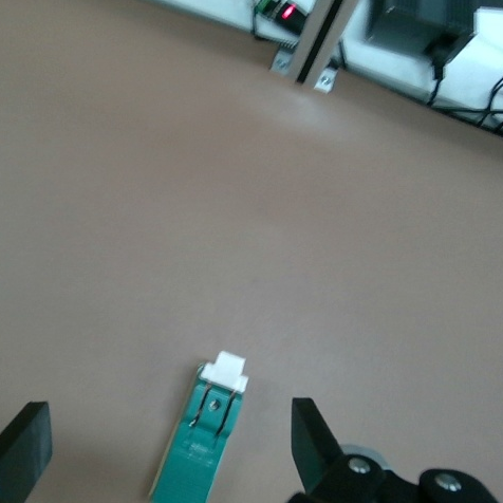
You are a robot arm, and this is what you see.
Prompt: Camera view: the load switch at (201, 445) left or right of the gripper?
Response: Right

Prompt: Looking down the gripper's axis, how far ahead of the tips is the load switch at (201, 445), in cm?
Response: 16.5 cm

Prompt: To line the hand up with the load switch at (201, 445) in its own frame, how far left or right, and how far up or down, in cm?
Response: Right: 1.2 cm, then down: 11.2 cm

